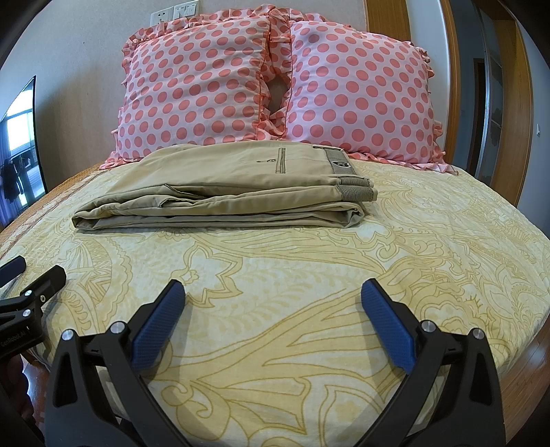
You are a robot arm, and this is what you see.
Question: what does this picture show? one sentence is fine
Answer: it shows a folded khaki garment on a bed with a yellow patterned cover and two spotted pillows, seen from behind a gripper with blue pads.

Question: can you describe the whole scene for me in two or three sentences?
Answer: a bed with a pale yellow patterned cover has folded khaki clothing lying on it, with two pink polka dot pillows with ruffled edges propped up against the wall behind. black gripper parts with blue pads reach in from the bottom of the view. there's a dark screen at the left edge and wood-trimmed doorways or panels on the right.

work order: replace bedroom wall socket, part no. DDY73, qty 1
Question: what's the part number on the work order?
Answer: it's DDY73

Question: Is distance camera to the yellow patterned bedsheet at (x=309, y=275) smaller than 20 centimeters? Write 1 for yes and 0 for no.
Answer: 1

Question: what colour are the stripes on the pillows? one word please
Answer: dots

